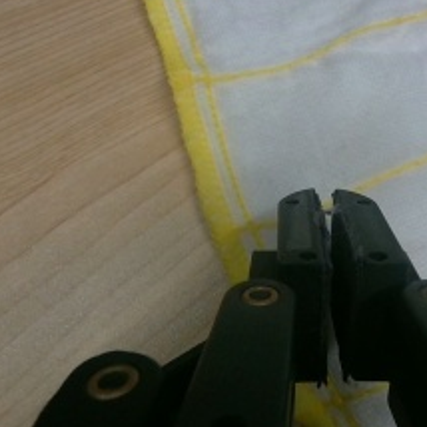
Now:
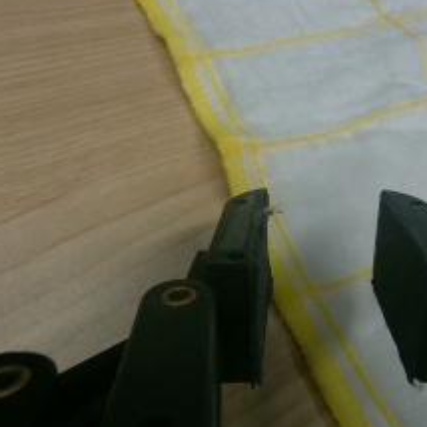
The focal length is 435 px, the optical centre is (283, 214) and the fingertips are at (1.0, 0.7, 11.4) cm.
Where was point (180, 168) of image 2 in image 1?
[164, 129]
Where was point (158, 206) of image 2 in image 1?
[147, 172]
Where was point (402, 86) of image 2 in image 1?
out of view
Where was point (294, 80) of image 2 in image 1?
[266, 9]
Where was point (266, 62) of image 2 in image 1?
out of view
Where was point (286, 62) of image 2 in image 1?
out of view
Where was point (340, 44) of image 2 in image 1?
out of view
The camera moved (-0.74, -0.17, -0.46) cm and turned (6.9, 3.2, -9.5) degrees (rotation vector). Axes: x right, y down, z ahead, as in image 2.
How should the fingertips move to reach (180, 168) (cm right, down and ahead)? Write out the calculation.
Match in image 1: (164, 129)
Lens distortion: small
Corrected for the turn = (164, 129) rotated by (-6.9, -3.2, 9.5) degrees = (151, 161)
Disparity in x = 151 - 180 = -29 px
Pixels from centre = 151 - 283 = -132 px
Depth = (focal length * move right - pixels from centre * move ahead) / disparity = (435 * (-0.74) - (-132) * (-0.46)) / (-29) = (-321.9 - 60.72) / (-29) = -382.62 / (-29) = 13.2 cm
Right of the camera = (x - centre x) * depth / focal length = (180 - 283) * 13.2 / 435 = -3.1 cm
Down from the camera = (y - centre y) * depth / focal length = (168 - 214) * 13.2 / 435 = -1.4 cm
Offset = (right, down, depth) - fingertips = (-3.1, -1.4, 13.2) - (1.0, 0.7, 11.4) = (-4.1, -2.1, 1.8) cm
Between the fingers? no
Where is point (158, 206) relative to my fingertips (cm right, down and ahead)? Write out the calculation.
Match in image 1: (147, 172)
Lens distortion: small
Corrected for the turn = (147, 172) rotated by (-6.9, -3.2, 9.5) degrees = (126, 200)
Disparity in x = 126 - 158 = -32 px
Pixels from centre = 126 - 283 = -157 px
Depth = (focal length * move right - pixels from centre * move ahead) / disparity = (435 * (-0.74) - (-157) * (-0.46)) / (-32) = (-321.9 - 72.22) / (-32) = -394.12 / (-32) = 12.3 cm
Right of the camera = (x - centre x) * depth / focal length = (158 - 283) * 12.3 / 435 = -3.5 cm
Down from the camera = (y - centre y) * depth / focal length = (206 - 214) * 12.3 / 435 = -0.2 cm
Offset = (right, down, depth) - fingertips = (-3.5, -0.2, 12.3) - (1.0, 0.7, 11.4) = (-4.5, -0.9, 0.9) cm
Between the fingers? maybe
